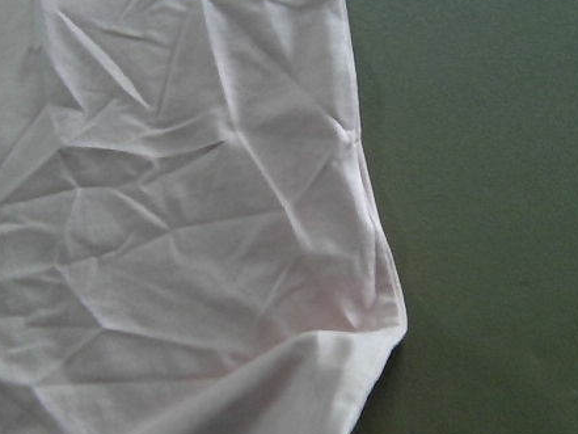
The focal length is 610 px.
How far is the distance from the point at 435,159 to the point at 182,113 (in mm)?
89

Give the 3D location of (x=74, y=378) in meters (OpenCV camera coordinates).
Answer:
(-0.073, 0.055, 0.208)

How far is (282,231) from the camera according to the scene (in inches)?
8.02

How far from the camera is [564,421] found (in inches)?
7.41

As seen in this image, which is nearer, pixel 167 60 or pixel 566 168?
pixel 566 168

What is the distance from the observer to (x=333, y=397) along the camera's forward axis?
175 mm

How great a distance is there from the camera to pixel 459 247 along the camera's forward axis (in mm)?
197

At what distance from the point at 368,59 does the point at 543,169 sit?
0.223 ft

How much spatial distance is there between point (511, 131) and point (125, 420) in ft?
0.525

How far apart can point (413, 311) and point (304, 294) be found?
35 mm

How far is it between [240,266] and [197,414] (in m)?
0.049

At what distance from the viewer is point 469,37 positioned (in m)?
0.204

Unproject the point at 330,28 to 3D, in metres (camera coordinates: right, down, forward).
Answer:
(0.015, -0.066, 0.209)

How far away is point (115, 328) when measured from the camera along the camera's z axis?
0.208 meters

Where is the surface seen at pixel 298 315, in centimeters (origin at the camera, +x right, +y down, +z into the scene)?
(0.3, 3.2, 20.0)

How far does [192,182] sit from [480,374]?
0.113 meters

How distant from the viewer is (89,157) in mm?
215

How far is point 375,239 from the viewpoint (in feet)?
0.651

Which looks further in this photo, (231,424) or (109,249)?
(109,249)

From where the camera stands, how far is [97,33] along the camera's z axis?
0.721 feet
